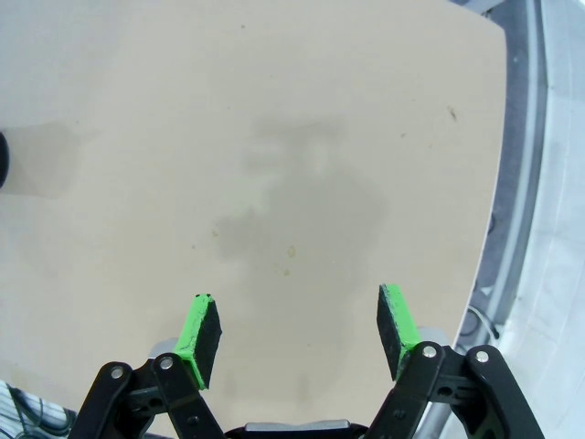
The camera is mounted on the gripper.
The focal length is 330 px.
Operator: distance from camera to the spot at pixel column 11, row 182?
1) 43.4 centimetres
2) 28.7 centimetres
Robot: 2
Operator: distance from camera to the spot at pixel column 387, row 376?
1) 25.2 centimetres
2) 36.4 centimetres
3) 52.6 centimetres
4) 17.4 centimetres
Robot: 2
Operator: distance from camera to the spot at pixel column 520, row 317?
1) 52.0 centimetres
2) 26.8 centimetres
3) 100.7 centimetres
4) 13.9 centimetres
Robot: 3
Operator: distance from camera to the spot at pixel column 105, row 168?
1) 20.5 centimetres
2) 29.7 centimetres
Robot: 2
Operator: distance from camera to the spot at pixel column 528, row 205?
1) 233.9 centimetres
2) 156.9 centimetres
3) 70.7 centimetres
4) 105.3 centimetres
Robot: 4
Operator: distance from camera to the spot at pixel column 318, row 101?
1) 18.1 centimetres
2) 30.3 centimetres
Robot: 2
